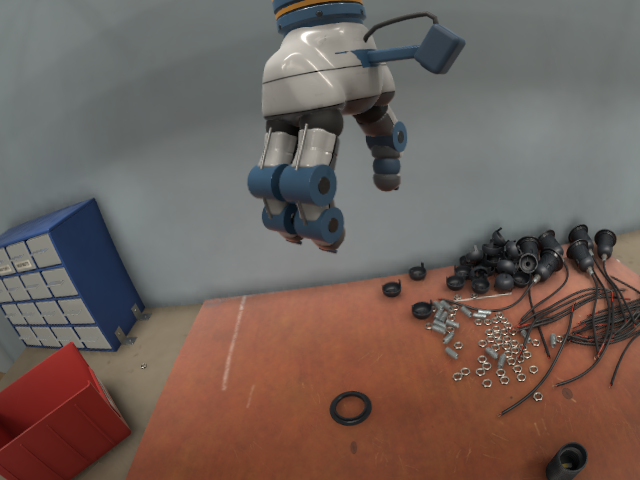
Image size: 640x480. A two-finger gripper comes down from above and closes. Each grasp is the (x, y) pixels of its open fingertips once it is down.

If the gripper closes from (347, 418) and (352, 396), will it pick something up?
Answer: No

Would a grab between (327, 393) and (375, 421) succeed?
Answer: No

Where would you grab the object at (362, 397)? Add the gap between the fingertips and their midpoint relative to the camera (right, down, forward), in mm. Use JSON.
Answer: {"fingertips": [[325, 412], [375, 401]], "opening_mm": 69, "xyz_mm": [40, 223, 400]}

